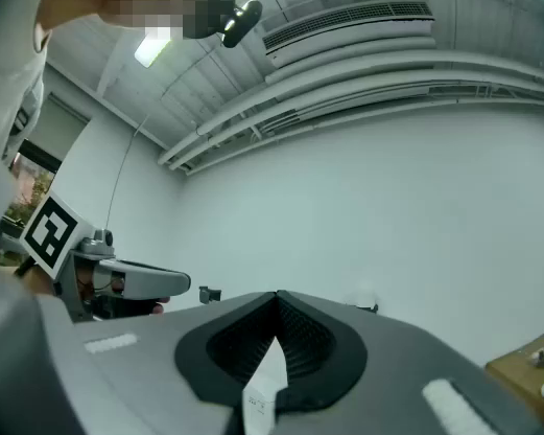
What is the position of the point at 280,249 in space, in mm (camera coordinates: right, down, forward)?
(58, 224, 1093)

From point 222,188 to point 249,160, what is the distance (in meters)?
0.431

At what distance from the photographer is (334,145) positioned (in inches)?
46.87

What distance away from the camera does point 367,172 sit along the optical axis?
0.972 metres

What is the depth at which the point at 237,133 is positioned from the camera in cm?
198.5

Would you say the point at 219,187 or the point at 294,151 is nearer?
the point at 294,151

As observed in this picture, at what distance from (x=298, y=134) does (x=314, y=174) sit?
0.570 m

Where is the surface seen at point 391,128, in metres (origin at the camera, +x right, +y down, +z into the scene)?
(0.958, -0.719, 0.978)

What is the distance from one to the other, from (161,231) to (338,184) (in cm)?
221.1

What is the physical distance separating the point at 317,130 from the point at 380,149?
2.032ft

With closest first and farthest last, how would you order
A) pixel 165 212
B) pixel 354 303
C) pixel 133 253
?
1. pixel 354 303
2. pixel 133 253
3. pixel 165 212

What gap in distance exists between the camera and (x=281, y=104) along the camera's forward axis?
115.5cm

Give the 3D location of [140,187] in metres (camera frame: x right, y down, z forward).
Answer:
(-1.773, -0.390, 1.758)

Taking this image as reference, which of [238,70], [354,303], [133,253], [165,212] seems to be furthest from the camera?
[165,212]

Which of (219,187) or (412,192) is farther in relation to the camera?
(219,187)

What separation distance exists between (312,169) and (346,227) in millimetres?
548

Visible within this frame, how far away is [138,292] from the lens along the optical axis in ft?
0.409

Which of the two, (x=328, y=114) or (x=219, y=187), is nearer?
(x=328, y=114)

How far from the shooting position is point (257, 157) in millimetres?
1633

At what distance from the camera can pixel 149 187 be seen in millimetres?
1879

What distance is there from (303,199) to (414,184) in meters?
0.764

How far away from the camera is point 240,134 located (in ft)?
6.545

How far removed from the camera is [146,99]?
4.576ft
